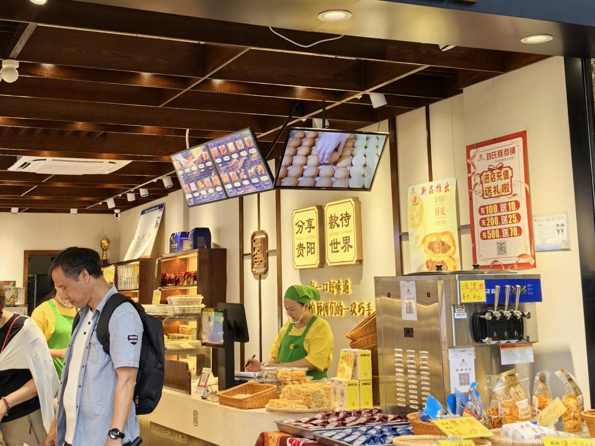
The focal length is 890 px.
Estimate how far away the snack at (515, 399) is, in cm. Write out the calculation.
Edge pixels: (509, 369), (517, 421)
Actual span ≈ 24.8 cm
Span in the image = √((517 - 509)² + (421 - 369)²) = 53 px
Distance from the camera = focal length · actual span / span in the image = 890 · 24.8 / 53 = 416.5 cm
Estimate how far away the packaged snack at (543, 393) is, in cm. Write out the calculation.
Edge pixels: (545, 370), (534, 416)
Actual span ≈ 22.5 cm
Span in the image = √((545 - 534)² + (416 - 370)²) = 47 px
Distance from the camera = focal length · actual span / span in the image = 890 · 22.5 / 47 = 426.1 cm
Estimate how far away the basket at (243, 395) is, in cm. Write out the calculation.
Edge pixels: (218, 396), (276, 393)
Actual span ≈ 34.6 cm
Span in the image = √((276 - 218)² + (396 - 393)²) = 58 px
Distance from the camera = focal length · actual span / span in the image = 890 · 34.6 / 58 = 530.9 cm
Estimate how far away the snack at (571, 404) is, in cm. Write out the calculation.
Edge pixels: (563, 368), (571, 433)
Actual span ≈ 31.6 cm
Span in the image = √((571 - 563)² + (433 - 368)²) = 65 px
Distance from the camera = focal length · actual span / span in the image = 890 · 31.6 / 65 = 432.7 cm
